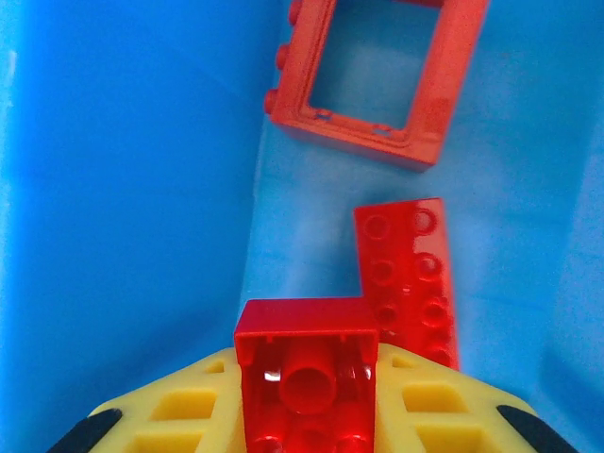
Input: Can you estimate how far point (x=435, y=101) is from the long red brick near (x=411, y=277)? Reply in plain English.
Output: Point (x=435, y=101) lies at a distance from the long red brick near (x=411, y=277) of about 5.9 cm.
Input: Can you estimate how far point (x=535, y=124) is from point (x=526, y=45)? Reply in plain English.
Output: Point (x=535, y=124) lies at a distance from point (x=526, y=45) of about 2.9 cm.
Input: Can you estimate how far point (x=416, y=119) is from point (x=430, y=222)? Reply in plain English.
Output: Point (x=416, y=119) lies at a distance from point (x=430, y=222) of about 3.6 cm.
Input: Can you estimate how far point (x=214, y=96) is from point (x=266, y=105)? Reply in plain English.
Output: Point (x=214, y=96) lies at a distance from point (x=266, y=105) of about 2.1 cm.
Input: Quick one: depth of point (x=535, y=124)? Reply in plain English.
Output: Point (x=535, y=124) appears at a camera distance of 13.7 cm.
